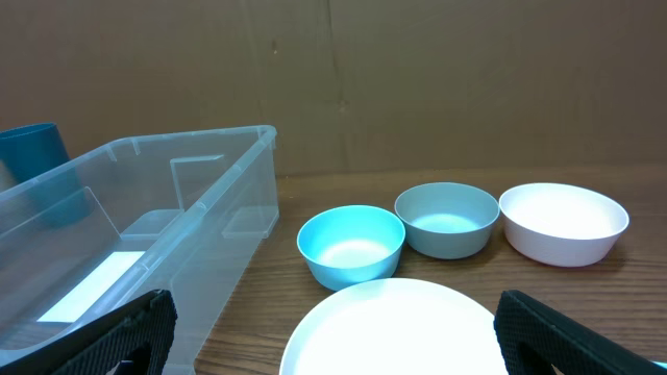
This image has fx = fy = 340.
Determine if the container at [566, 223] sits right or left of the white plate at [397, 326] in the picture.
Right
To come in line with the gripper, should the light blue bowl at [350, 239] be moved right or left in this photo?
Left
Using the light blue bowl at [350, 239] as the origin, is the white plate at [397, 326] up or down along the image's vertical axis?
Down
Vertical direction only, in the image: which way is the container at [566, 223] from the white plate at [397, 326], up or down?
Up
